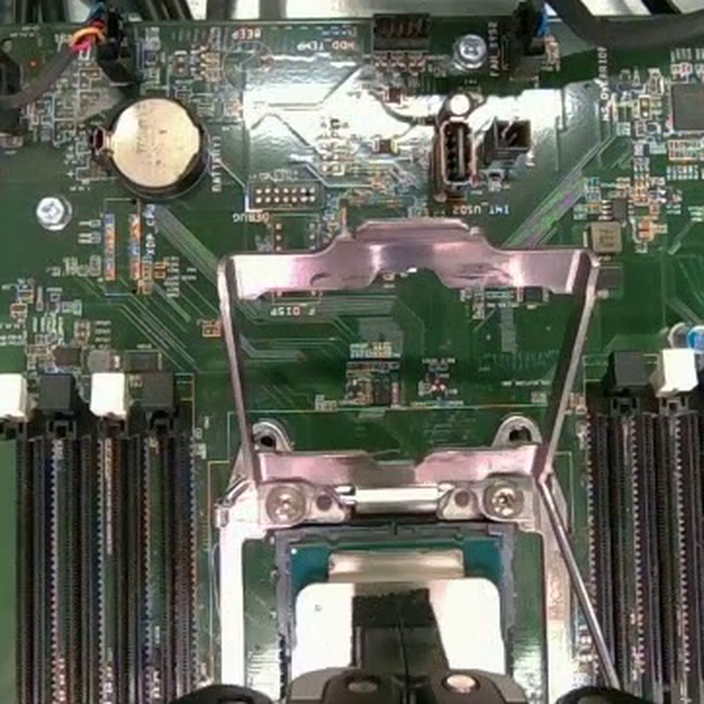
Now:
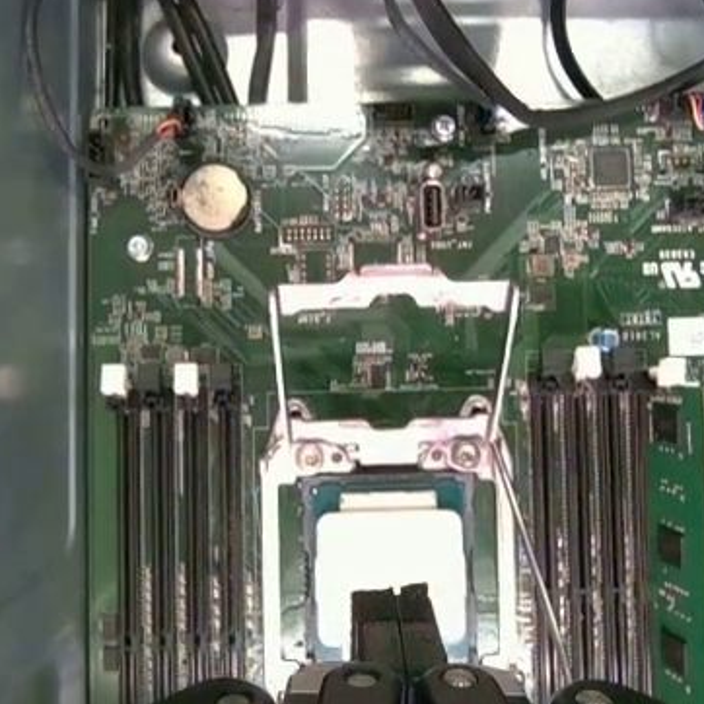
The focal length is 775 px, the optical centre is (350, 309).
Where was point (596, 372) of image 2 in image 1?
[689, 383]
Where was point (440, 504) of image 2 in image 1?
[468, 568]
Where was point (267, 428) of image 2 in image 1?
[228, 462]
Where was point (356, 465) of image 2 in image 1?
[352, 513]
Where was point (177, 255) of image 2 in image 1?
[106, 224]
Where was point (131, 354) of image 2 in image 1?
[41, 360]
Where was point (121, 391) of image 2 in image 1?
[18, 412]
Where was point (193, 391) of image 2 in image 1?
[120, 412]
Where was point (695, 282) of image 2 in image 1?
out of view
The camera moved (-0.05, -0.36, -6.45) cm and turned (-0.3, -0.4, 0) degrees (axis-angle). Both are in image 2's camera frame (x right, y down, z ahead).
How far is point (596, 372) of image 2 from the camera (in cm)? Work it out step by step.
Match in image 1: (689, 383)
Lens distortion: small
Without the rotation = (689, 383) rotated by (0.3, 0.4, 0) degrees = (695, 379)
Disparity in x = 695 − 596 = 99 px
Pixels from centre = 695 − 350 = 345 px
Depth = (focal length × move right − pixels from centre × move ahead) / disparity = (775 × (-0.05) − 345 × (-6.45)) / 99 = (-38.75 − (-2225.25)) / 99 = 2186.5 / 99 = 22.1 cm
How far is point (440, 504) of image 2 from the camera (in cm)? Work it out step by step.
Match in image 1: (468, 568)
Lens distortion: small
Without the rotation = (468, 568) rotated by (0.3, 0.4, 0) degrees = (473, 564)
Disparity in y = 564 − 504 = 60 px
Pixels from centre = 564 − 309 = 255 px
Depth = (focal length × move down − pixels from centre × move ahead) / disparity = (775 × (-0.36) − 255 × (-6.45)) / 60 = (-279 − (-1644.75)) / 60 = 1365.75 / 60 = 22.8 cm
